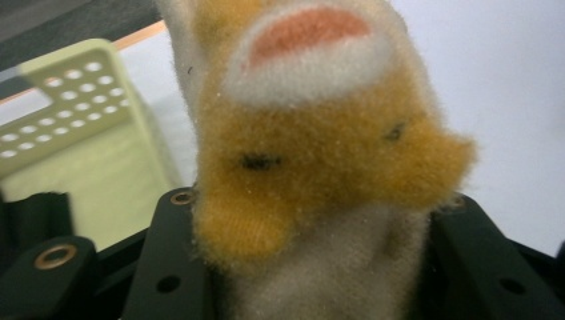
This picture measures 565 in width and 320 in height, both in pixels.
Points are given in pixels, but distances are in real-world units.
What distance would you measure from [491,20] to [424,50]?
9.0 cm

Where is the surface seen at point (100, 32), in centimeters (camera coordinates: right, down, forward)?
(-74.1, -51.9, 116.7)

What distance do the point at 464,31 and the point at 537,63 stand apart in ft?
0.254

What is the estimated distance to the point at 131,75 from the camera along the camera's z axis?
295mm

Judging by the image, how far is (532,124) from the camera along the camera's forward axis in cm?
26.7

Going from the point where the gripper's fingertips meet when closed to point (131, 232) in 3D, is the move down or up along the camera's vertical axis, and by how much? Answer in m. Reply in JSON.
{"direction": "down", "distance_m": 0.057}

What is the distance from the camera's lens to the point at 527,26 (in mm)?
312

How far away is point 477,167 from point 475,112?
2.22 inches

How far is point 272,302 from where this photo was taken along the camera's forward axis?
0.061m

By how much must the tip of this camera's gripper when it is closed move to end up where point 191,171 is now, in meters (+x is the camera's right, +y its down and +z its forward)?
(-0.091, 0.008, 0.145)

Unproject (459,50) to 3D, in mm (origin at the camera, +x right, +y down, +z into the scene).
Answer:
(185, -116, 301)

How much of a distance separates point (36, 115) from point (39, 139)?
0.092 ft

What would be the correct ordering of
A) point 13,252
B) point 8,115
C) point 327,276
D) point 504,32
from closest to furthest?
1. point 327,276
2. point 13,252
3. point 8,115
4. point 504,32

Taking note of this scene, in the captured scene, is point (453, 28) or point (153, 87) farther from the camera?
point (453, 28)

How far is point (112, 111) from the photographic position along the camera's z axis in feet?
0.843

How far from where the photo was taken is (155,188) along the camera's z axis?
248 millimetres

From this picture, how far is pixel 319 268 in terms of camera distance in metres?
0.060

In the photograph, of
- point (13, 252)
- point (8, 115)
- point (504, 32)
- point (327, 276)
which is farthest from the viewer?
point (504, 32)

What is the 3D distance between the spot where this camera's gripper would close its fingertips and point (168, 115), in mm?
209

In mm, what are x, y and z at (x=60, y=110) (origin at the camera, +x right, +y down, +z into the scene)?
(-180, -41, 233)

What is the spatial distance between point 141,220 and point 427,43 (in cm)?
32.7

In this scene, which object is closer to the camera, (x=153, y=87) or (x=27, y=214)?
(x=27, y=214)

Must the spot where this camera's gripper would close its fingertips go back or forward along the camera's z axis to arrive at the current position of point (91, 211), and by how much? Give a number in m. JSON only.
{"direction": "forward", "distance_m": 0.129}

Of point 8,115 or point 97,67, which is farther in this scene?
point 8,115

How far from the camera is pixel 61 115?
0.238m

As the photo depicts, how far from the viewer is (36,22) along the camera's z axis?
118.1 centimetres

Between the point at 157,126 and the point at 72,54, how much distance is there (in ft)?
0.287
